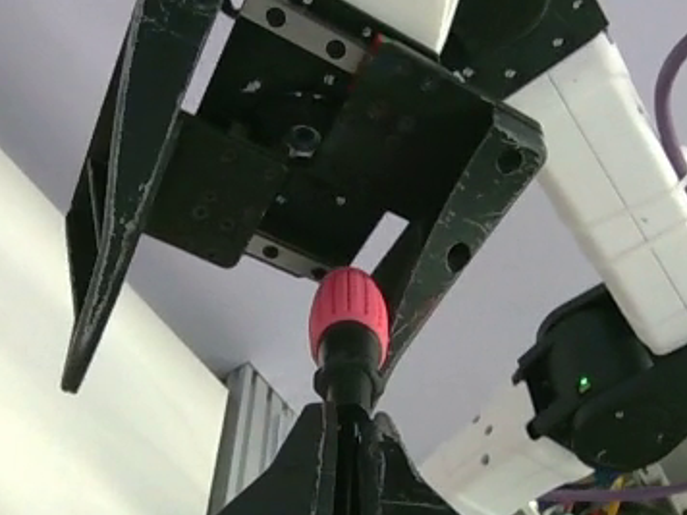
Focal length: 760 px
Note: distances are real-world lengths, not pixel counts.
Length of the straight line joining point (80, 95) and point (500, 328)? 491 mm
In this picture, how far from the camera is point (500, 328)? 837 mm
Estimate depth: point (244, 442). 767 mm
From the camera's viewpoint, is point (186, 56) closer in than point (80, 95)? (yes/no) yes
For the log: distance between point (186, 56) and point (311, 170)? 54 mm
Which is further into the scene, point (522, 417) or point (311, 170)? point (522, 417)
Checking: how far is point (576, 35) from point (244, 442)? 573 mm
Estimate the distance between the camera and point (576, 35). 305 mm
